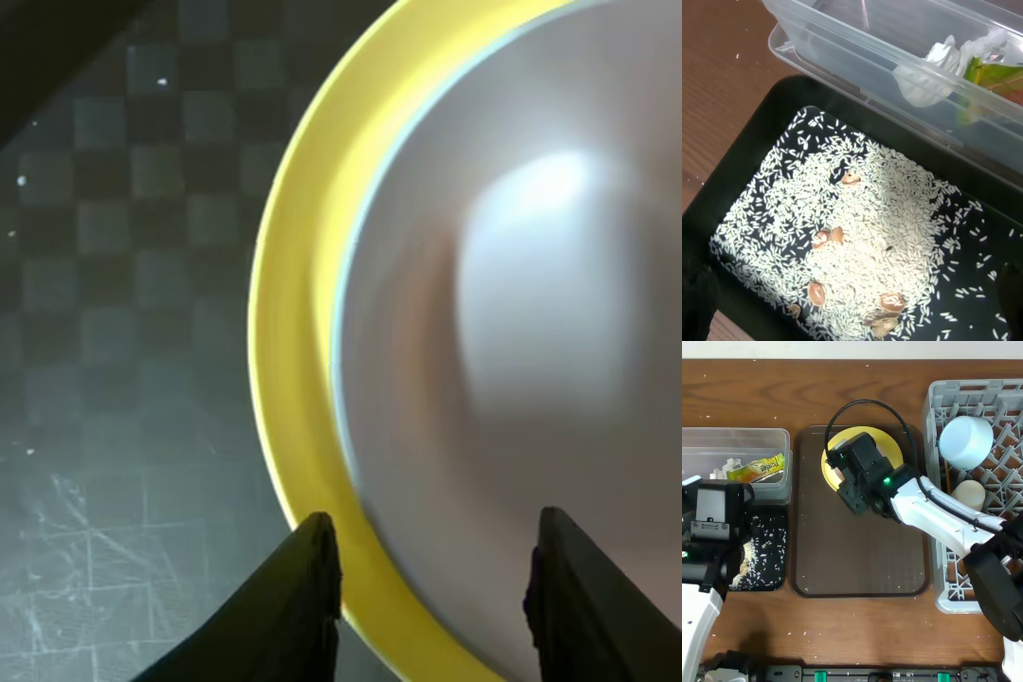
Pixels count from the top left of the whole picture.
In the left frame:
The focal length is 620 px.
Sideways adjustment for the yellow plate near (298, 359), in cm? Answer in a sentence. The sideways correction needed to align the end effector with the yellow plate near (298, 359) is 2.5cm to the left.
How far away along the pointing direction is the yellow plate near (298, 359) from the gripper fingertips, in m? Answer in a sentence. For the fingertips to be even with the yellow plate near (298, 359), the arm must advance 0.039m.
